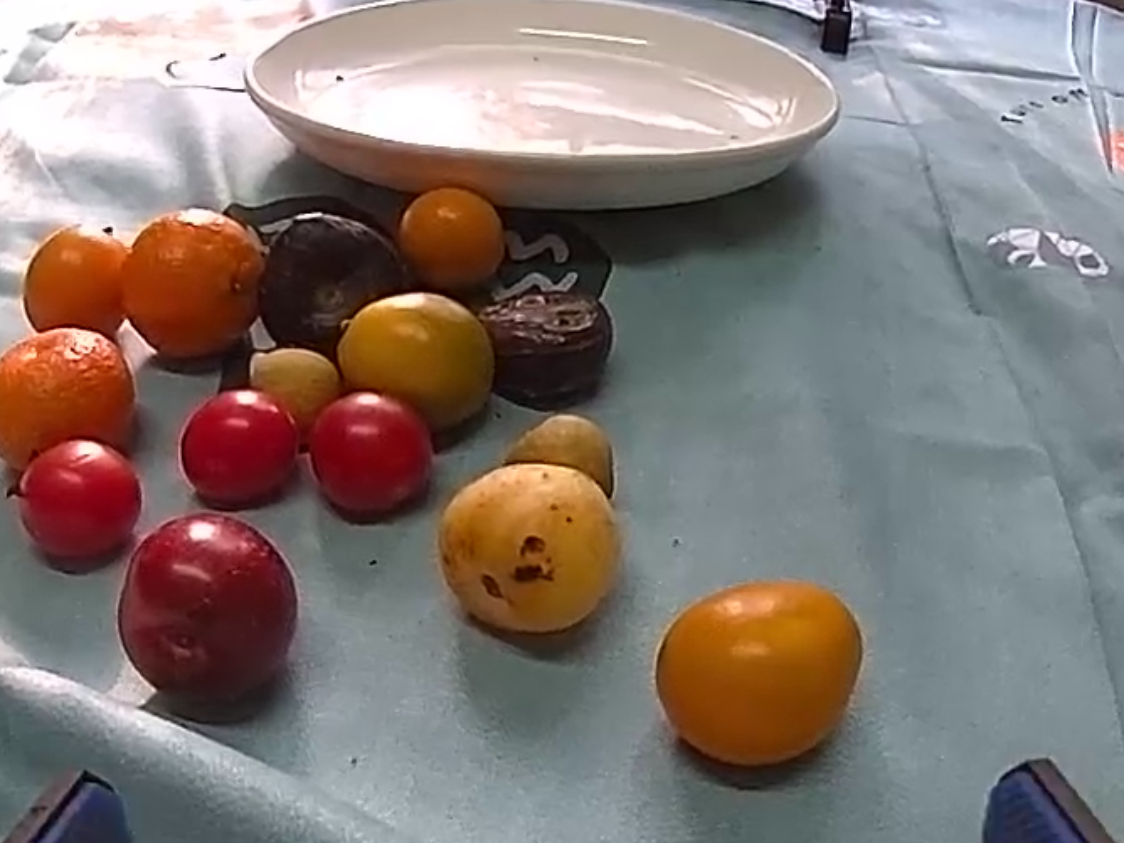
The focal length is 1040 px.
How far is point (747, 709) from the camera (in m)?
0.194
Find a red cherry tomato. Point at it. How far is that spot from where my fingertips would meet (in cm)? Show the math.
Where the fingertips would meet: at (571, 766), depth ~ 12.9 cm
Red cherry tomato: at (372, 450), depth ~ 25.0 cm
Forward = object depth - fingertip depth = 25.0 - 12.9 = 12.1 cm
Right of the fingertips ~ -4.7 cm
Down from the fingertips ~ -4.4 cm
Total distance = sqrt(forward**2 + right**2 + down**2) = sqrt(12.1**2 + (-4.7)**2 + (-4.4)**2) = 13.7 cm
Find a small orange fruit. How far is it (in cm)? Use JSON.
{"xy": [64, 381], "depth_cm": 24.8}
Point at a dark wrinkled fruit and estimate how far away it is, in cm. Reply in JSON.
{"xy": [551, 344], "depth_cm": 28.9}
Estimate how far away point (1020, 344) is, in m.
0.333
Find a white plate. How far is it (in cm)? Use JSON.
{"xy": [540, 100], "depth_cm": 46.8}
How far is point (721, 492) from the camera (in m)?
0.272
